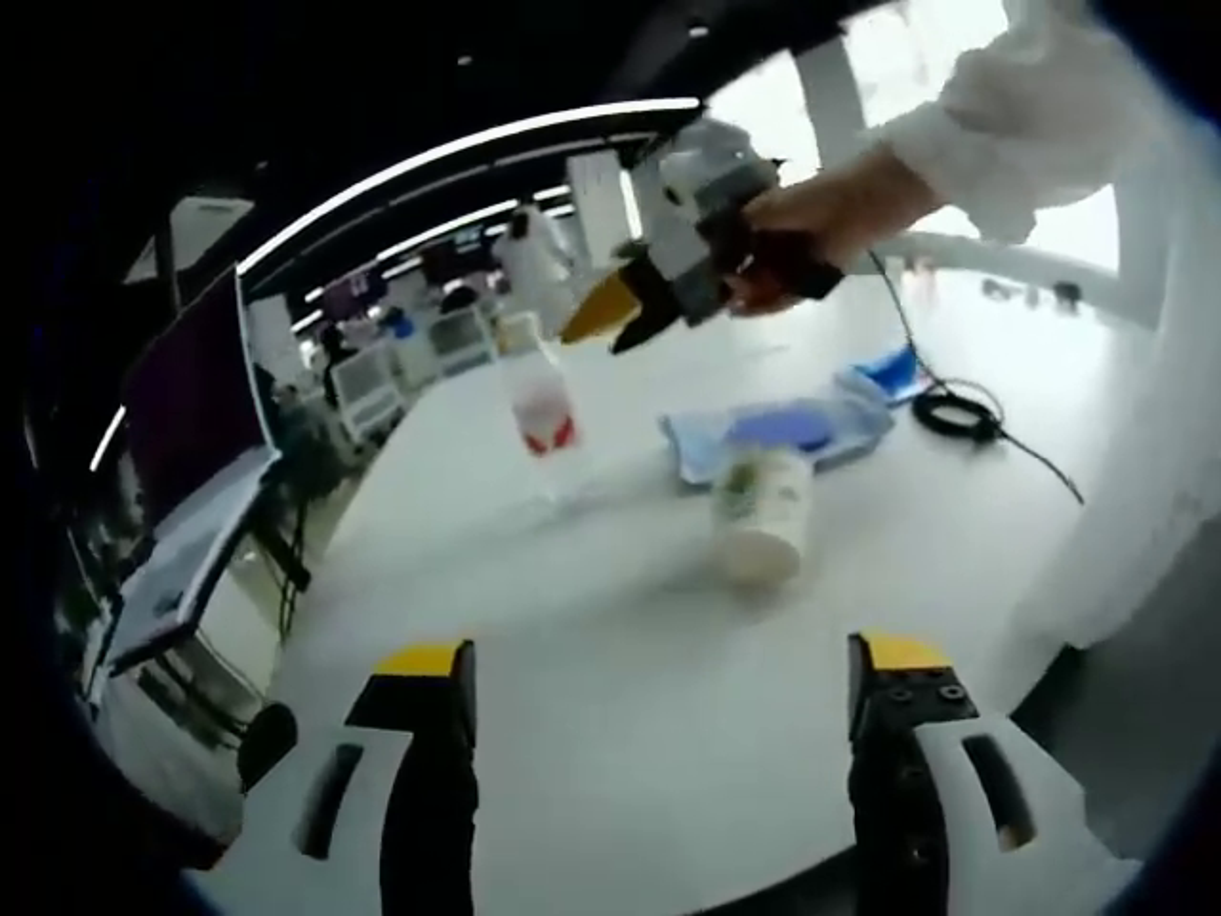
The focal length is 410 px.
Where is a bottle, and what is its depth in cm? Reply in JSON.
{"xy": [537, 386], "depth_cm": 31.0}
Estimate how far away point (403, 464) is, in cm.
57.8
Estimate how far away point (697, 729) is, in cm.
17.9
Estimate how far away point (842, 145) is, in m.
2.08
